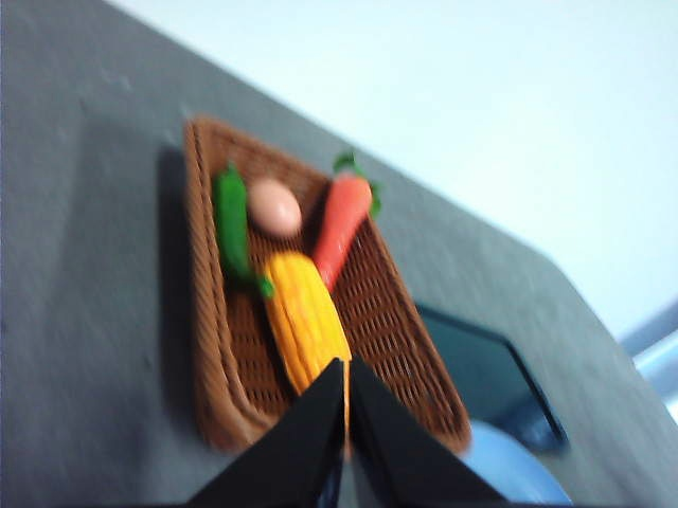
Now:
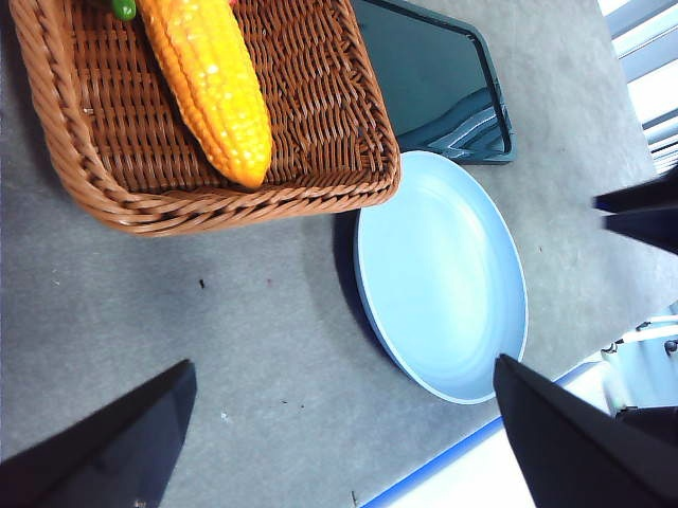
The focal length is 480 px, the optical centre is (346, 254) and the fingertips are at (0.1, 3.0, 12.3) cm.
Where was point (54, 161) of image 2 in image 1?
[207, 382]
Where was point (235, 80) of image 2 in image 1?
[333, 344]
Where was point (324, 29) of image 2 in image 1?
[393, 318]
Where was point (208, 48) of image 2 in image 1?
[315, 321]
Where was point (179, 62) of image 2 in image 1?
[292, 331]
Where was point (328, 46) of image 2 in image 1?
[397, 330]
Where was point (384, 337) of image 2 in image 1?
out of view
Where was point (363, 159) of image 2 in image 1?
[434, 418]
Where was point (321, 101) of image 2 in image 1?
[392, 371]
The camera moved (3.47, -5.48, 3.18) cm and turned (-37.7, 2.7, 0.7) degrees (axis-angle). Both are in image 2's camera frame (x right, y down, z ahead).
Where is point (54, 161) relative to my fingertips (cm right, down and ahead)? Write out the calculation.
In image 1: (207, 382)
Lens distortion: small
Corrected for the turn = (207, 382) rotated by (37.7, -2.7, -0.7) degrees = (174, 54)
Parallax in x = 174 - 54 = 120 px
Pixels from centre = 174 - 346 = -172 px
Depth = (focal length * move right - pixels from centre * move ahead) / parallax = (480 * 3.47 - (-172) * 3.18) / 120 = (1665.6 - (-546.96)) / 120 = 2212.56 / 120 = 18.4 cm
Right of the camera = (x - centre x) * depth / focal length = (54 - 346) * 18.4 / 480 = -11.2 cm
Down from the camera = (y - centre y) * depth / focal length = (161 - 254) * 18.4 / 480 = -3.6 cm
Offset = (right, down, depth) - fingertips = (-11.2, -3.6, 18.4) - (0.1, 3.0, 12.3) = (-11.3, -6.6, 6.1) cm
Is that point where the fingertips would close? no
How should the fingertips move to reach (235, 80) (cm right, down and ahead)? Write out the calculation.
In image 1: (333, 344)
Lens distortion: small
Corrected for the turn = (333, 344) rotated by (37.7, -2.7, -0.7) degrees = (306, 9)
Parallax in x = 306 - 235 = 71 px
Pixels from centre = 306 - 346 = -40 px
Depth = (focal length * move right - pixels from centre * move ahead) / parallax = (480 * 3.47 - (-40) * 3.18) / 71 = (1665.6 - (-127.2)) / 71 = 1792.8 / 71 = 25.3 cm
Right of the camera = (x - centre x) * depth / focal length = (235 - 346) * 25.3 / 480 = -5.9 cm
Down from the camera = (y - centre y) * depth / focal length = (80 - 254) * 25.3 / 480 = -9.2 cm
Offset = (right, down, depth) - fingertips = (-5.9, -9.2, 25.3) - (0.1, 3.0, 12.3) = (-6.0, -12.2, 13.0) cm
Is that point where the fingertips would close? no
